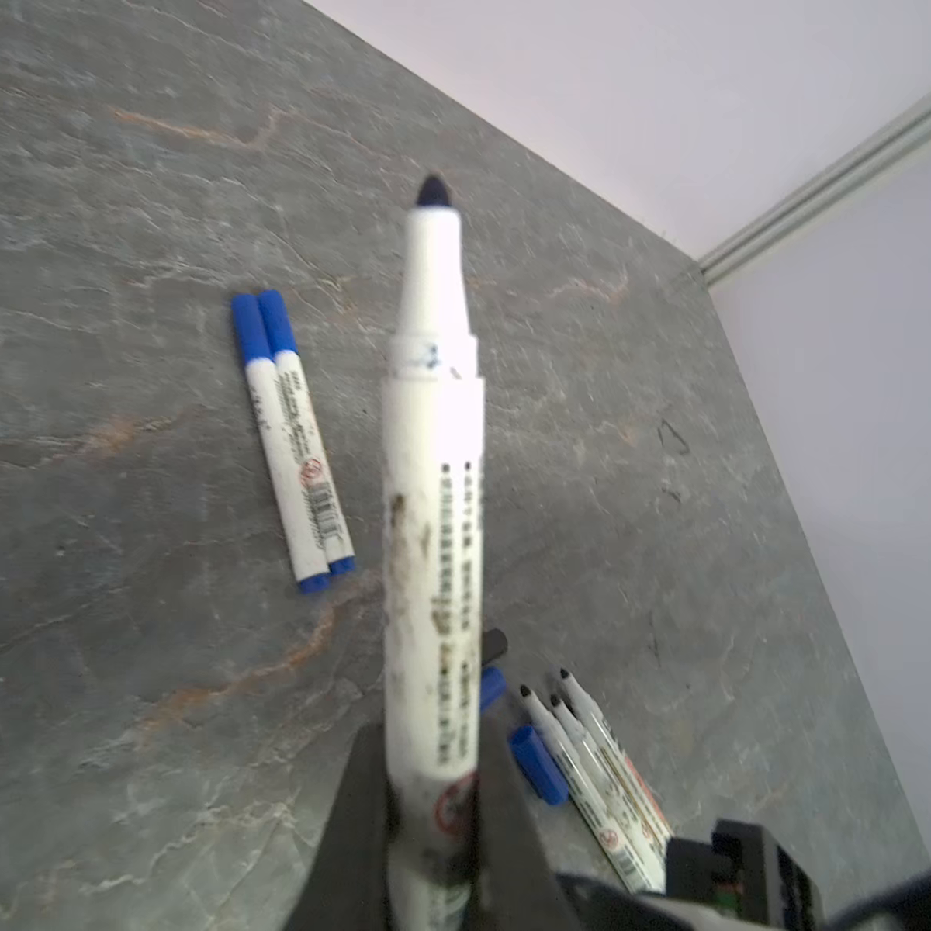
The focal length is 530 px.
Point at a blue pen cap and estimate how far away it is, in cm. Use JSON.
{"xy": [275, 312], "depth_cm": 26.1}
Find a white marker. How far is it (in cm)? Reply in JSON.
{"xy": [434, 385], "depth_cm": 6.2}
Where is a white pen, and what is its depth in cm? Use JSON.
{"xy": [605, 828], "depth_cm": 26.2}
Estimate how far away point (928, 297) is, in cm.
56.9
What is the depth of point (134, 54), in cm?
28.5
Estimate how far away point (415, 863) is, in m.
0.067
